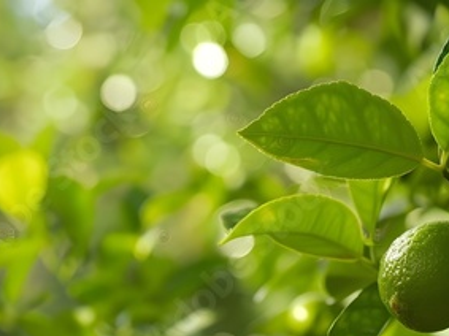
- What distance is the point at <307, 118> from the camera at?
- ~22.9 in
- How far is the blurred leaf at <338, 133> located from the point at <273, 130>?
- ~1.2 in
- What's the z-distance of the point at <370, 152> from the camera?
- ~23.3 in
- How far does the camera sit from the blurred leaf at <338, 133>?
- ~23.1 in
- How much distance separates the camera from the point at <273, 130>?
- ~22.6 in
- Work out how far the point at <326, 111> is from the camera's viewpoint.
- ~23.0 in
